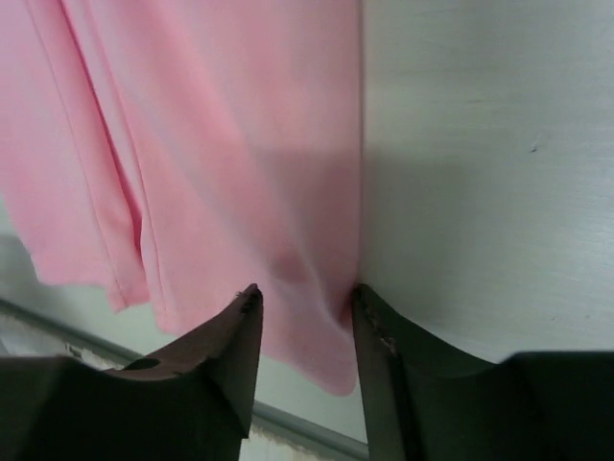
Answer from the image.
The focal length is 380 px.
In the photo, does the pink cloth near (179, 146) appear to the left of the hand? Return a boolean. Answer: True
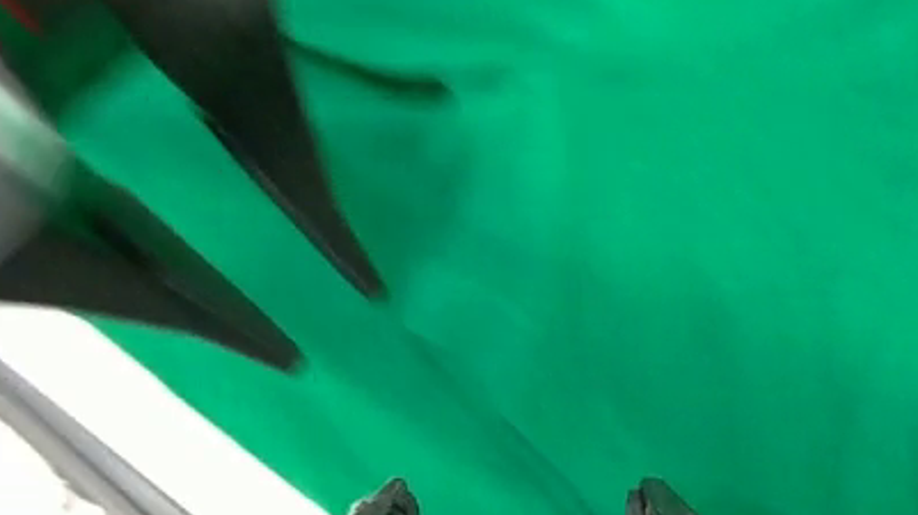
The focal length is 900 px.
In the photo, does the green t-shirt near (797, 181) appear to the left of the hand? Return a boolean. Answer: False
